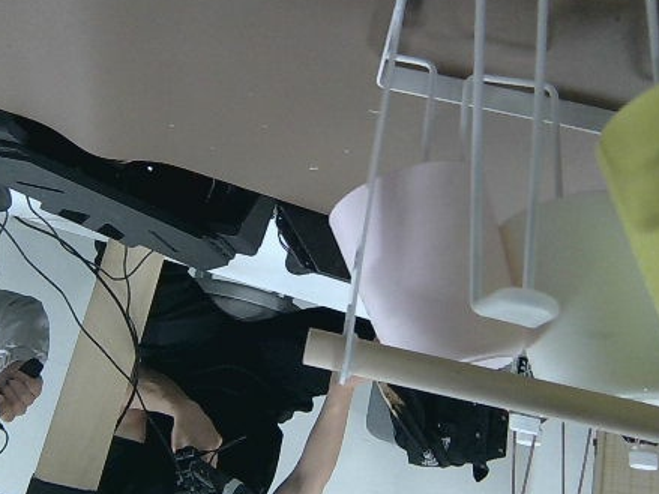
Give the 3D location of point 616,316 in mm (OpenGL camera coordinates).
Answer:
(104, -25, -260)

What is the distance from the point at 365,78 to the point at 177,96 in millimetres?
133

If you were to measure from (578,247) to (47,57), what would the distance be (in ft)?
1.119

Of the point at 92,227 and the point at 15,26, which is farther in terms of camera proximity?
the point at 92,227

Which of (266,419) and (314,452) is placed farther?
(266,419)

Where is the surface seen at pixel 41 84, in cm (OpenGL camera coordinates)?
(-19.8, 11.1, -47.0)

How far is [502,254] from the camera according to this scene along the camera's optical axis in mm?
267

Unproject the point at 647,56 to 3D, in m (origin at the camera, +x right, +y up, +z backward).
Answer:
(0.147, 0.088, -0.331)

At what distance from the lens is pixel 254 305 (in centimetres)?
166.3

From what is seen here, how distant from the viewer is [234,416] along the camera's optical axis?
1.652m

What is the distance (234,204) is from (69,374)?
0.611 meters

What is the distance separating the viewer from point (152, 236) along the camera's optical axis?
649mm

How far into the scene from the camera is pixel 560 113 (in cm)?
37.7

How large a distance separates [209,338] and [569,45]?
1.378 m

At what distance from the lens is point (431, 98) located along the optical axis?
14.61 inches

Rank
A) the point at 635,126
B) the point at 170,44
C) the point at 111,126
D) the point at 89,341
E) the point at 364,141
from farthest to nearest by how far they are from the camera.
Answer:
the point at 89,341, the point at 111,126, the point at 364,141, the point at 170,44, the point at 635,126

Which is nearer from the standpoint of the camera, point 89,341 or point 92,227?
point 92,227

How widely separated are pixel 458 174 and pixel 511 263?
42mm

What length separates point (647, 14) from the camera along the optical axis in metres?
0.293

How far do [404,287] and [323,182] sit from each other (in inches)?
10.39

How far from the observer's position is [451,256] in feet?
0.908

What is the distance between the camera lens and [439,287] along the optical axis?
0.906ft

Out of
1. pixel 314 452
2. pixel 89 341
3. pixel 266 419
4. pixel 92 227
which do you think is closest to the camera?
pixel 92 227
